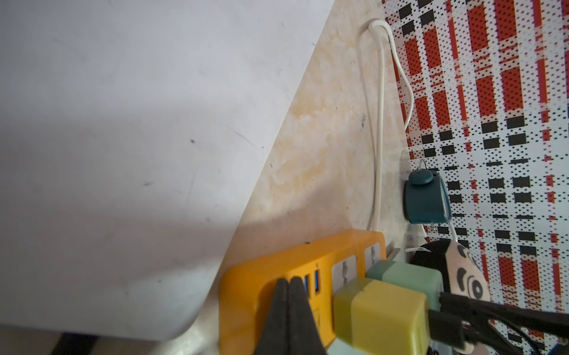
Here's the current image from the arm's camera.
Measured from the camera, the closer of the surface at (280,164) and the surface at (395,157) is the surface at (280,164).
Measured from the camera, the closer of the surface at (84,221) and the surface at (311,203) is the surface at (84,221).
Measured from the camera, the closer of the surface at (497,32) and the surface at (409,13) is the surface at (497,32).
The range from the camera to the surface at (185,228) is 8.4 cm.
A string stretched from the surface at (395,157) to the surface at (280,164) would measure 28.0 cm.
